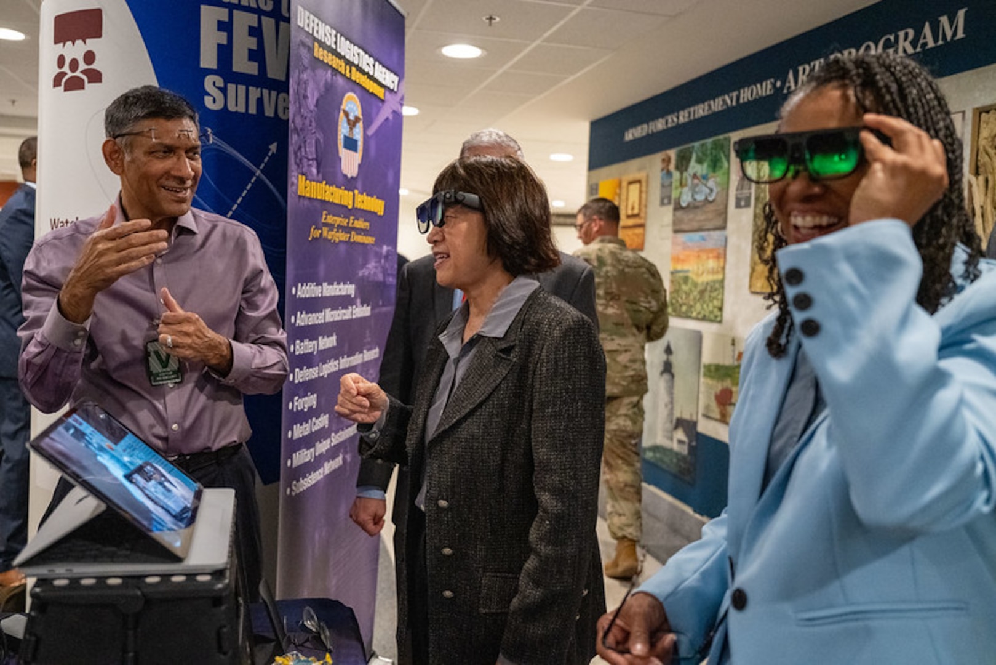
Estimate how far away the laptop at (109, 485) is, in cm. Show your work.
Edge pixels: (20, 553), (191, 553)
Physical span ≈ 21.7 cm
Span in the image = 191 - 20 = 171 px
Focal length ≈ 800 px
Depth = focal length · physical span / span in the image = 800 · 21.7 / 171 = 101.5 cm
